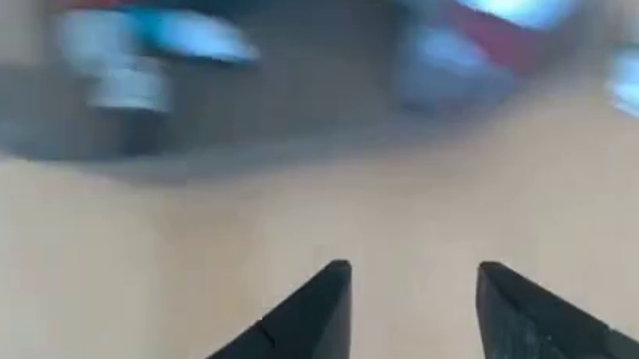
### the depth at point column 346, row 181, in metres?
0.22 m

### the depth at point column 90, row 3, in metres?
0.21 m

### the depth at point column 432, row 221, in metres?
0.21 m

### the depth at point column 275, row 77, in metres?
0.23 m

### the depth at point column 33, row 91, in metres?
0.23 m

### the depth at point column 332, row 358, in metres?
0.08 m

